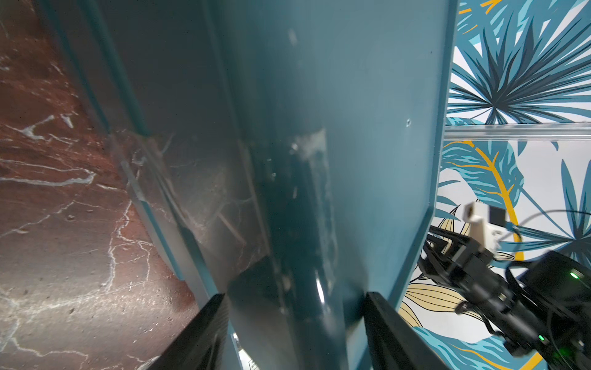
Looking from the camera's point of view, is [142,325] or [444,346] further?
[444,346]

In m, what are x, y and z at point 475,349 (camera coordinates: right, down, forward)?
(0.463, 0.395, 0.526)

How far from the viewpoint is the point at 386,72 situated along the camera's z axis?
77mm

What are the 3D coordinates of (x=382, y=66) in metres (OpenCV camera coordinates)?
(0.032, -0.039, 0.074)

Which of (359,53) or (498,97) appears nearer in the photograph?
(359,53)

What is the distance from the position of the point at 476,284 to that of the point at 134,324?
1.474 feet

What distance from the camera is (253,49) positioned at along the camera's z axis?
0.134ft

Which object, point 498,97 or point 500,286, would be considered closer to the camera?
point 500,286

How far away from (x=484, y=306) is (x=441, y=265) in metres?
0.07

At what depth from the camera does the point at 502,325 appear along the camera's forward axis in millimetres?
299

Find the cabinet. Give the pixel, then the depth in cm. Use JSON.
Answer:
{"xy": [367, 127], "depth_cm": 7.2}

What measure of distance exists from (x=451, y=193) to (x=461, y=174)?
0.06 m

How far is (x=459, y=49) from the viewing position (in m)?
0.44

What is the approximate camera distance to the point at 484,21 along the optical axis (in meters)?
0.38

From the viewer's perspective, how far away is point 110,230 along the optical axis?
0.640 feet

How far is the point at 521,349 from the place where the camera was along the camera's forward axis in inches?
11.37

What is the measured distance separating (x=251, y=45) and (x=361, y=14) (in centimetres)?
4.0

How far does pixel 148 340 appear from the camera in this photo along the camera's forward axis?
0.23m
